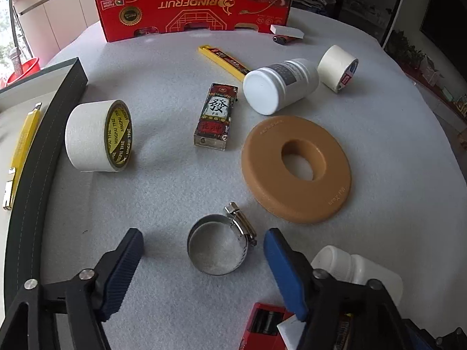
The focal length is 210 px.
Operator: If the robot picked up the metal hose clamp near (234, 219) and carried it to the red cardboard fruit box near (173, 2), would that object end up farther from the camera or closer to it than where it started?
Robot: Farther
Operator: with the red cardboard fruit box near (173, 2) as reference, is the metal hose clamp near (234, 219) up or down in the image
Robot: Down
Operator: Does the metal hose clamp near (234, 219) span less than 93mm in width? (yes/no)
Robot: Yes
